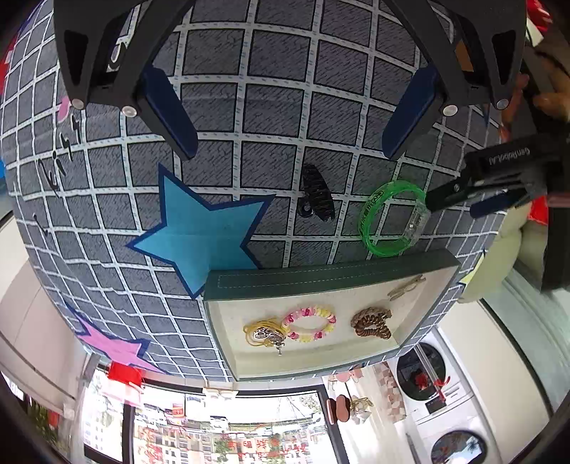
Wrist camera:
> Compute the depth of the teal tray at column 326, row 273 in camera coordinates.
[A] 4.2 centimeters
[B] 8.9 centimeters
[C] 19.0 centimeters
C
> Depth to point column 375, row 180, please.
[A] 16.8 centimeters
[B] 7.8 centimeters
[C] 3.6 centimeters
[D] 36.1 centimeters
A
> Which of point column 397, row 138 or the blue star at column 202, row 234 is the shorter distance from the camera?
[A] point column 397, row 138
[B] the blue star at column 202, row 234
A
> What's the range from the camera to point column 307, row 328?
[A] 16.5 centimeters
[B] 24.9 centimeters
B
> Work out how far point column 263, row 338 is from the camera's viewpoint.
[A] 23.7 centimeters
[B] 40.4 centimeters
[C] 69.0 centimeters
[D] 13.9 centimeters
A
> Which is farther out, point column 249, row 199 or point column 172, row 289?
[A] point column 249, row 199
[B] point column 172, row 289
B
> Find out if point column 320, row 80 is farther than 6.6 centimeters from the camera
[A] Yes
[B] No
A
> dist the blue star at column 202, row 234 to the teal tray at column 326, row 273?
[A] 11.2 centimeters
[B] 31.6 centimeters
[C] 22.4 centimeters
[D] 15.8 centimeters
A
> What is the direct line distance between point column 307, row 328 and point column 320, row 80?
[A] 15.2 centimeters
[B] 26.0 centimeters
B
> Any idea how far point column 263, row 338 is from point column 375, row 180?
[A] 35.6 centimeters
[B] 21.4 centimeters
B
